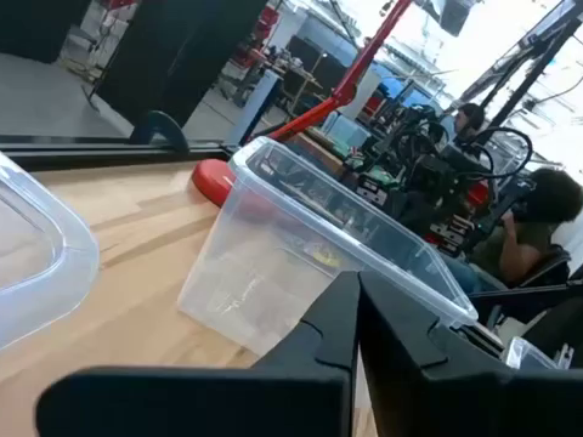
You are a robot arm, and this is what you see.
| distance camera to the surface at column 464, row 21 | 433.6 centimetres |
| the surface at column 119, row 364 distance to camera | 28.5 centimetres |
| depth at the surface at column 75, row 95 | 304.9 centimetres |
| Distance (the surface at column 160, row 274, the surface at column 119, row 364) | 11.7 centimetres |
| distance between the surface at column 55, row 261 and the surface at column 464, row 21 | 520.5 centimetres |
| spatial distance the surface at column 75, row 95 to the surface at column 46, row 220 | 339.9 centimetres |
| camera range to the surface at column 160, row 274 | 39.2 centimetres |
